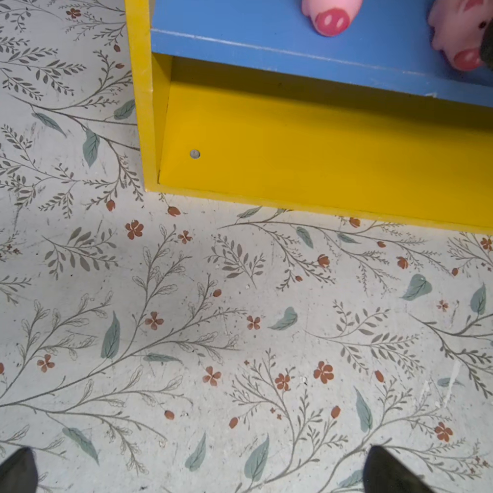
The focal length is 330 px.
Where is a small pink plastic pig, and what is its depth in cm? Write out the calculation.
Pixel: (331, 4)
Endpoints: (302, 10), (359, 10)
Apparent size = 359 − 302 = 57 px
Physical size ≈ 2.9 cm
Distance from the camera = focal length × physical size ÷ apparent size = 330 × 2.9 ÷ 57 = 16.8 cm
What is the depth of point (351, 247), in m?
0.311
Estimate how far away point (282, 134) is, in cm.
32.7
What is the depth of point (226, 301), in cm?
28.3
